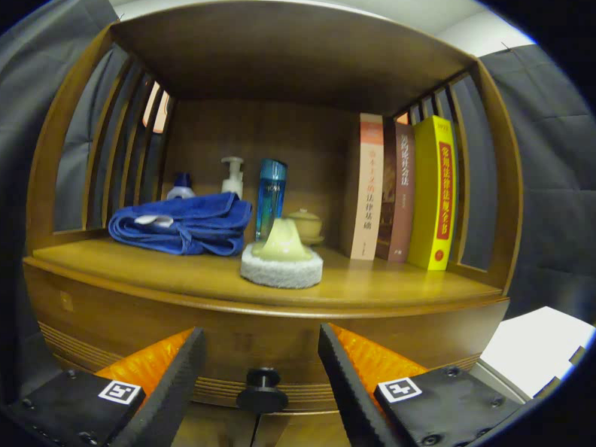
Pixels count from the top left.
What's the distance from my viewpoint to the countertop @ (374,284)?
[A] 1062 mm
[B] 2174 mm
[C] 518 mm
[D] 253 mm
[D] 253 mm
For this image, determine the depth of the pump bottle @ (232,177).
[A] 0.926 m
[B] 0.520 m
[B] 0.520 m
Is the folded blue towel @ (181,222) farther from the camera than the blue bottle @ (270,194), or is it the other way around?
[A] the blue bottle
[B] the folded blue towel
[A] the blue bottle
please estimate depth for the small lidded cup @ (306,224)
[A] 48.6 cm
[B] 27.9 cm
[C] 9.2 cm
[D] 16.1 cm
[A] 48.6 cm
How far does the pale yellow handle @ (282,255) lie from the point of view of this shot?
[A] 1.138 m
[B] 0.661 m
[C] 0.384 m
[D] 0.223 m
[D] 0.223 m
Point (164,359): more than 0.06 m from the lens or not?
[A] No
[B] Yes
[B] Yes
